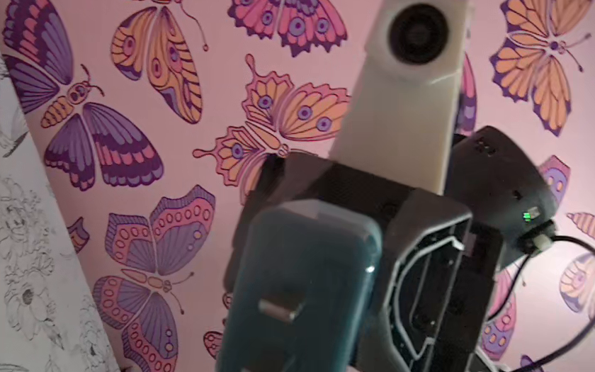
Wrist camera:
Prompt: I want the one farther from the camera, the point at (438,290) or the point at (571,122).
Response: The point at (571,122).

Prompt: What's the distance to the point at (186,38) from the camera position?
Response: About 65.2cm.

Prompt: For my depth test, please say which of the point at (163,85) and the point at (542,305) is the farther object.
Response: The point at (542,305).

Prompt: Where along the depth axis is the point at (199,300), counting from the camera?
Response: About 70.8cm.

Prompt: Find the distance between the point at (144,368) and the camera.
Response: About 71.0cm.

